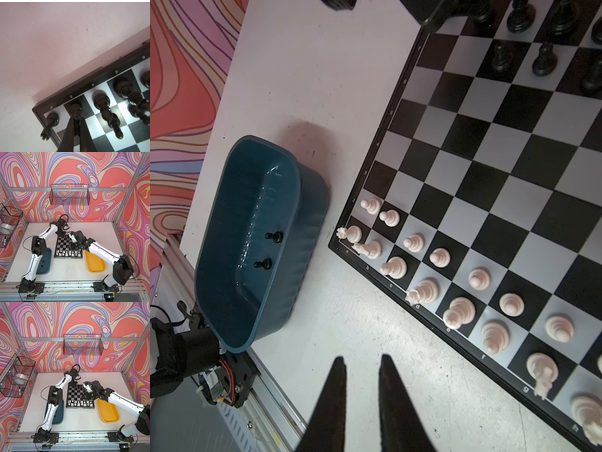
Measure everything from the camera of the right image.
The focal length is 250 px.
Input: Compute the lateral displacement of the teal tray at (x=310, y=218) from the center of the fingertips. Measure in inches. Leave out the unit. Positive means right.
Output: -2.2
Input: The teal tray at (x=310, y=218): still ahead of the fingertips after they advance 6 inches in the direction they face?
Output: Yes
